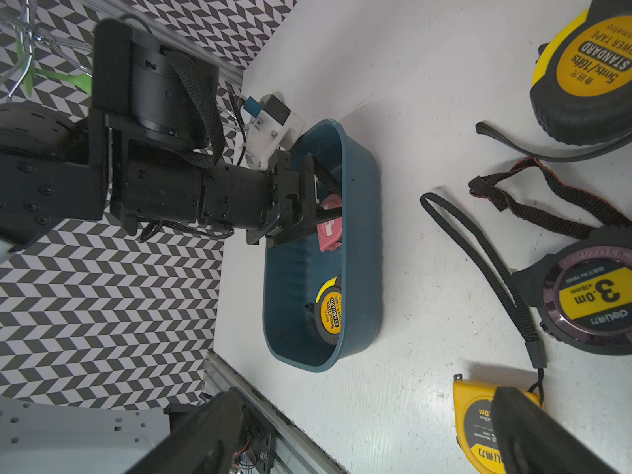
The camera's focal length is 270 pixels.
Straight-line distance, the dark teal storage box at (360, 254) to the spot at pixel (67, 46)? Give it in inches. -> The distance is about 28.0 inches.
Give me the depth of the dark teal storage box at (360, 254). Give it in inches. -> About 9.6 inches.
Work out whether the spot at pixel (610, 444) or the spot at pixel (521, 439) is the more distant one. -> The spot at pixel (610, 444) is further away.
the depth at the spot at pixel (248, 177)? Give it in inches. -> Its depth is about 10.0 inches.
